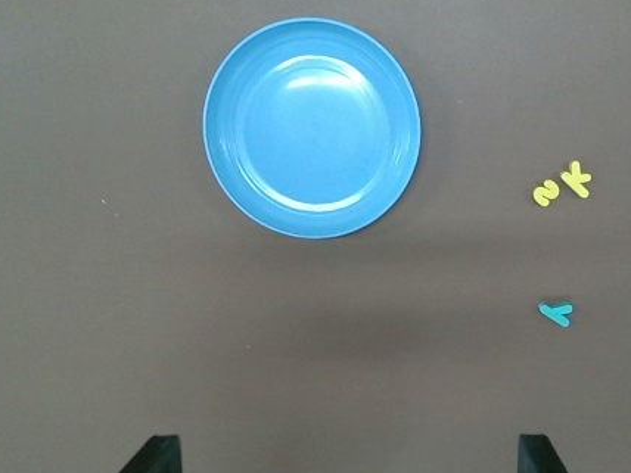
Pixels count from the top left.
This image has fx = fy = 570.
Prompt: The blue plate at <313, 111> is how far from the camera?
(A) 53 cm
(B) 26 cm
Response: A

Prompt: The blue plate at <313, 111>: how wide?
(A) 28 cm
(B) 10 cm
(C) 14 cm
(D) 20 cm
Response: D

